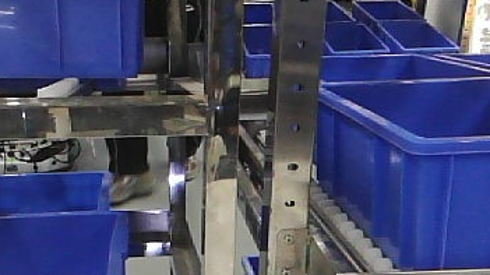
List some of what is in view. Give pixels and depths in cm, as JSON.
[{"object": "right blue plastic bin", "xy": [465, 172], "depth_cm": 74.3}]
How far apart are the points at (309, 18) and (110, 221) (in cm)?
54.2
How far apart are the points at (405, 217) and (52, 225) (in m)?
0.62
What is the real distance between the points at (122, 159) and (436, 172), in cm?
211.9
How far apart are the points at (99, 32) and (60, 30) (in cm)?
6.4
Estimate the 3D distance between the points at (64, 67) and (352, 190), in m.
0.51
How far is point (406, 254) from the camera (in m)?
0.79
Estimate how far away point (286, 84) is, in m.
0.79
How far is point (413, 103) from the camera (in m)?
1.17
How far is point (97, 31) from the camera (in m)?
1.13
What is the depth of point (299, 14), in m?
0.75
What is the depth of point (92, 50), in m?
1.14
